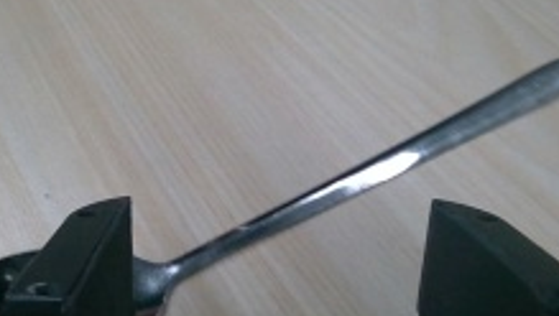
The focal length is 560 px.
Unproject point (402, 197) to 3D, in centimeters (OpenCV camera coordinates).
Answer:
(3.3, 1.1, 15.5)

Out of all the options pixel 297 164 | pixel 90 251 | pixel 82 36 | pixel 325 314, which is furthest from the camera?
pixel 82 36

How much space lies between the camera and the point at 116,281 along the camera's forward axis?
0.084 m

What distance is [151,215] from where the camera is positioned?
14.8 cm

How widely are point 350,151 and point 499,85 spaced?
5.2cm

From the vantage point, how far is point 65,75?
172 mm

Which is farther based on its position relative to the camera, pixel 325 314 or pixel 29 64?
pixel 29 64

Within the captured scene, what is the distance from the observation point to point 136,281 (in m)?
0.136

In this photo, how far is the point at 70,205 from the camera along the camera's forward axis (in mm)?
149

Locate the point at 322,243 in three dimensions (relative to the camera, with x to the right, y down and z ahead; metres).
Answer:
(0.011, 0.023, 0.147)

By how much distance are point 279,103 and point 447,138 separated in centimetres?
5.0

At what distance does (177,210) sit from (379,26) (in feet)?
0.296

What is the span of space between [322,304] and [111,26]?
0.114 meters

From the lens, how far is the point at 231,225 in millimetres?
148

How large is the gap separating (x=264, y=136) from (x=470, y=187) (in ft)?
0.193

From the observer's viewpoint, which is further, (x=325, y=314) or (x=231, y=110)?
(x=231, y=110)

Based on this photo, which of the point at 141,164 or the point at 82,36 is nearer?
the point at 141,164

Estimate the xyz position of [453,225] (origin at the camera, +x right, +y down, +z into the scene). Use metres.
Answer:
(0.028, 0.011, 0.092)

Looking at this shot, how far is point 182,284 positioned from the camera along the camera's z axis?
0.455ft

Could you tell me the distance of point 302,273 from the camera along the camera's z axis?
142 millimetres

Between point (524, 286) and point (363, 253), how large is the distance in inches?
2.86

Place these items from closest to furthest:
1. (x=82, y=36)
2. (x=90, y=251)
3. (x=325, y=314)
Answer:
(x=90, y=251) < (x=325, y=314) < (x=82, y=36)

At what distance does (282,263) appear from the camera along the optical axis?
0.143 metres
